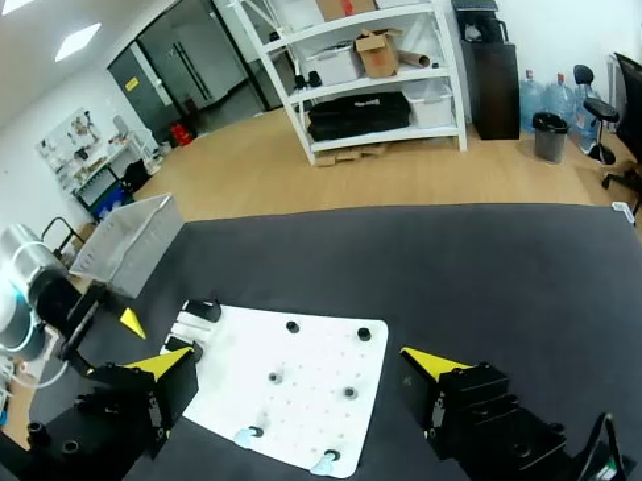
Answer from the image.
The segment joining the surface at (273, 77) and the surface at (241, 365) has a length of 1.8 metres.
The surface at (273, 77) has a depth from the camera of 1.6 metres.
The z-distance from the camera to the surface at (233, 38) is 2.8 metres.
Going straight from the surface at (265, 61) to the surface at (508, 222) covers 1.8 metres.
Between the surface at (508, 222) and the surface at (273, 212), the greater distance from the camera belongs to the surface at (273, 212).
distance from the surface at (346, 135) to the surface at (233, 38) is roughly 2.5 metres
